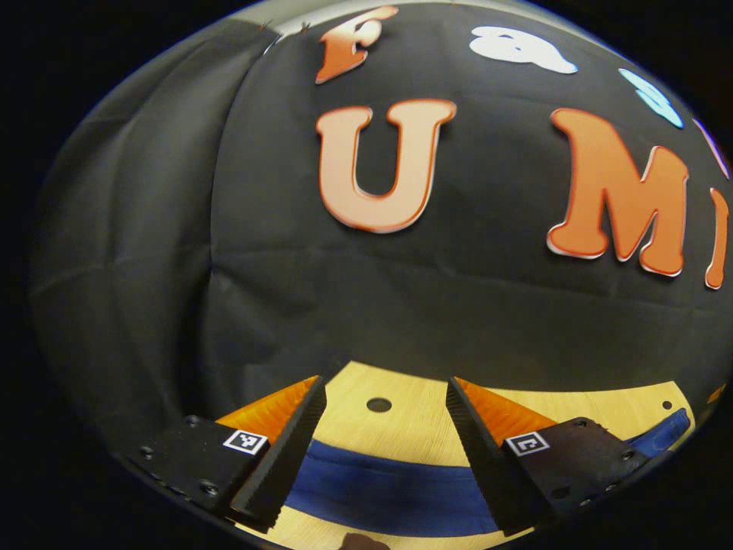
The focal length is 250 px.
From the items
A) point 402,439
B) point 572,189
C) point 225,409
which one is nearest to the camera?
point 572,189

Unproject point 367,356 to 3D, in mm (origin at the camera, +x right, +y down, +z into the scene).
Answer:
(0, 228, 574)

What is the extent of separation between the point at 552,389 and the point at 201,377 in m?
1.000

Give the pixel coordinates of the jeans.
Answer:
[389,488]

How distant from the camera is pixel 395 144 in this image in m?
0.401

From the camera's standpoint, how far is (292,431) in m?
0.082

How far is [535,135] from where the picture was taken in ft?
0.939

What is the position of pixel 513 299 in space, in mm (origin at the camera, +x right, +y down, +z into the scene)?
(275, 50, 397)

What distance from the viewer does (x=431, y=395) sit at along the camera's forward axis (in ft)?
1.651

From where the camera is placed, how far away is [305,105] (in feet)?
1.428

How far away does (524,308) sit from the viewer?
39.3cm

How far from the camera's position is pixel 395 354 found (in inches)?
21.40

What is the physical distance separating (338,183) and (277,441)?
19.11 inches

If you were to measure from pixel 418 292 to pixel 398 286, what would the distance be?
4.3cm

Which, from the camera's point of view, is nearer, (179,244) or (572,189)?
(572,189)

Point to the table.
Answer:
(411, 416)

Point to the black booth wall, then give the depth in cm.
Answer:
(389, 305), 50.5 cm

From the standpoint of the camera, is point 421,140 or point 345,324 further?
point 345,324

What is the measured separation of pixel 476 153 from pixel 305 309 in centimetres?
53.4

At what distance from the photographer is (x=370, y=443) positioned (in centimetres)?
35.5
